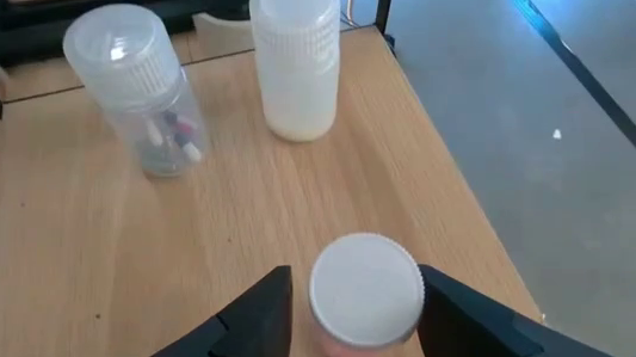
(1) If y grows downward from the top of the photo, does the white bottle at <296, 23> have a smaller y than the white cap at <365, 284>?
Solution: yes
(2) Which of the white cap at <365, 284> or the white bottle at <296, 23> leaves more empty space between itself and the top of the image?
Solution: the white cap
